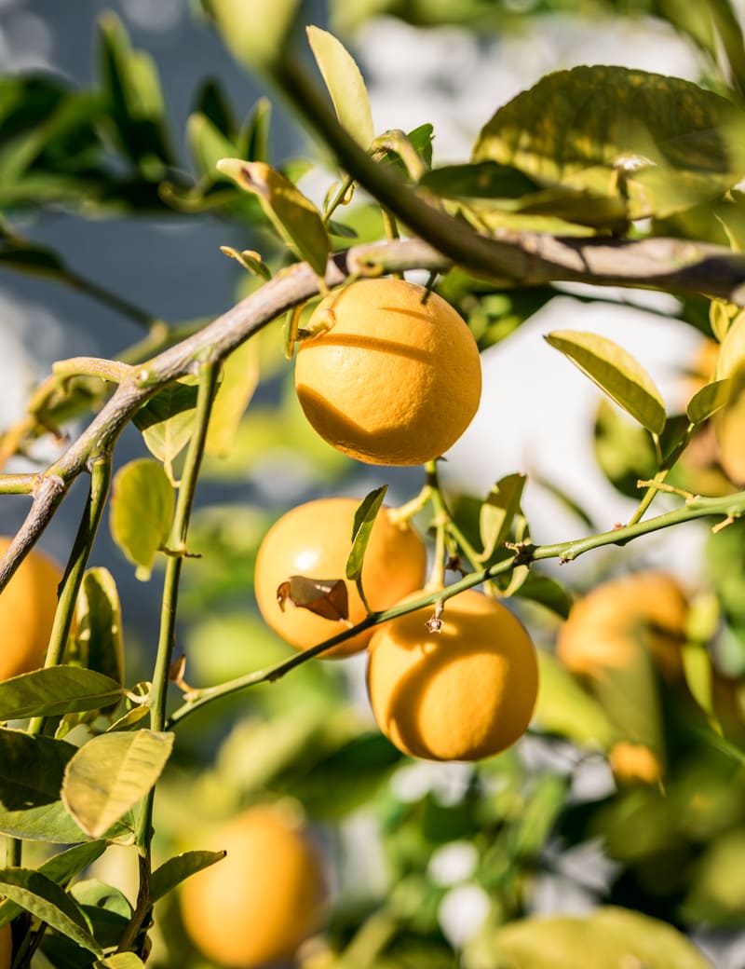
Test: the ripe lemon at (x=389, y=372) width greater than 5 inches?
no
what is distance of the large glossy leaf at (x=100, y=624) to the camera
20.9 inches
The pointed leaf at (x=615, y=374) is how far from the camera?
19.4 inches
The green stem at (x=168, y=629), length end to end?
7.2 inches
